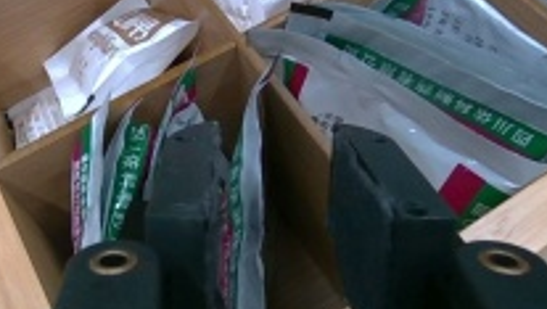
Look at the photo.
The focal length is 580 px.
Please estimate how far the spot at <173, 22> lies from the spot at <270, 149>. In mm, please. It's about 47 mm.
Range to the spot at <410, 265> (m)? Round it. Maybe 0.07 m.
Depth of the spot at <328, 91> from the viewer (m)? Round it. 0.15 m, roughly.
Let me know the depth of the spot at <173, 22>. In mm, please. Its depth is about 166 mm.
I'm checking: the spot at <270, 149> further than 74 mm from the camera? Yes.
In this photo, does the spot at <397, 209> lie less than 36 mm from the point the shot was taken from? No.
